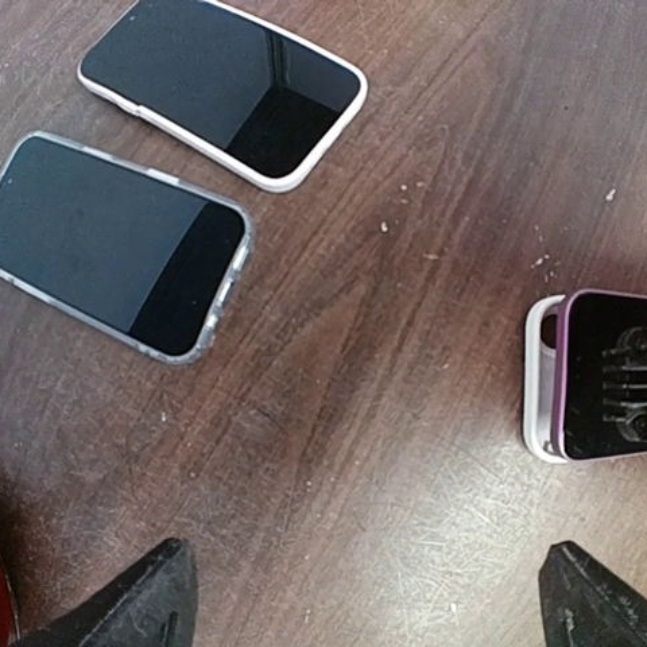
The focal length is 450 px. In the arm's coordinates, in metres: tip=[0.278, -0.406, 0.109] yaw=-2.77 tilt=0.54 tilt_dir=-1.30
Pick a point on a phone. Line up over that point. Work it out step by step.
Phone: pixel (127, 248)
Where the gripper would land: (356, 485)
Offset right in the image ≈ -0.105 m
Offset up in the image ≈ 0.101 m
Image right, in the arm's axes = (cos(yaw), sin(yaw)) = (cos(-2.77), sin(-2.77)) = (-0.932, -0.363)
Image up, in the arm's axes = (-sin(yaw), cos(yaw)) = (0.363, -0.932)
Move = offset right · image right + offset up · image up = -0.105 · (-0.932, -0.363) + 0.101 · (0.363, -0.932) = (0.135, -0.056) m
Goal = tip + move = (0.278, -0.406) + (0.135, -0.056) = (0.413, -0.462) m
Distance to move = √(0.135² + (-0.056)²) = 0.146 m
Lined up to begin with (within 0.02 m)? 0.146 ≥ 0.02, so no
